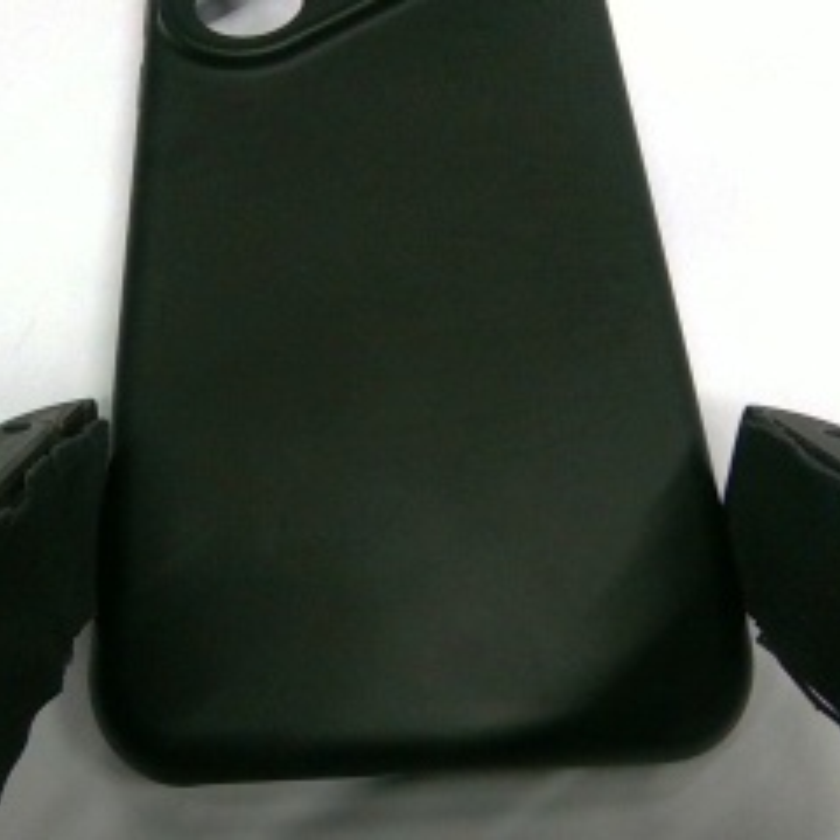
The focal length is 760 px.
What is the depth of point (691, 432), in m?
0.094
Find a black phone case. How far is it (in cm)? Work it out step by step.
Position in the image: (418, 582)
Edges: (117, 392), (691, 392)
Size in the image = 691 - 117 = 574 px
Actual size ≈ 7.3 cm
Distance = focal length · actual size / size in the image = 760 · 7.3 / 574 = 9.7 cm
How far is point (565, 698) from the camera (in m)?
0.083
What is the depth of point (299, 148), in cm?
10.9
